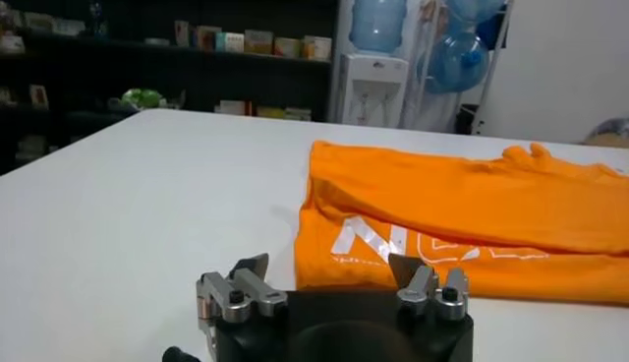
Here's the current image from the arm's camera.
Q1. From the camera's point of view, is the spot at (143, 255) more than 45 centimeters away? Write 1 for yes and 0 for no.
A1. 0

